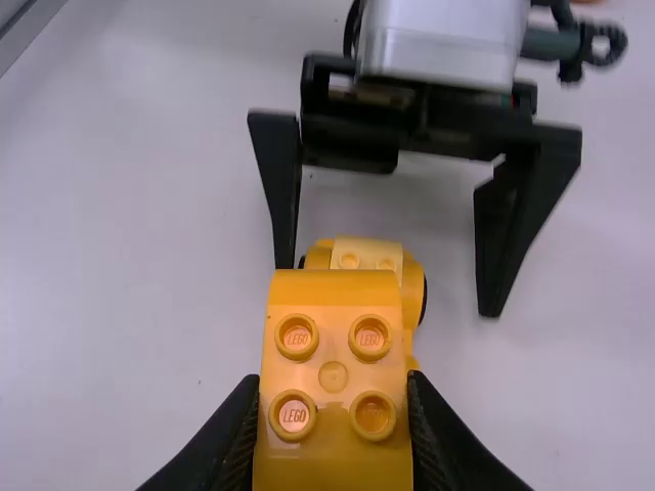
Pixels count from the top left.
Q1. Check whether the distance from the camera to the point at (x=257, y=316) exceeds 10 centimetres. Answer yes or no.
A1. yes

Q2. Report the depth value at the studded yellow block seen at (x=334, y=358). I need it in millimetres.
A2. 88 millimetres

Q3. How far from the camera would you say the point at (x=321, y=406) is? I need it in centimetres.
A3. 8.3 centimetres

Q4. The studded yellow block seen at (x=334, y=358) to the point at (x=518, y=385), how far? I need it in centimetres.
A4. 14.2 centimetres

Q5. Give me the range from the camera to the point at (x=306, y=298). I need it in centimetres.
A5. 9.5 centimetres

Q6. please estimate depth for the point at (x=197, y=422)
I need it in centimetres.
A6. 17.5 centimetres

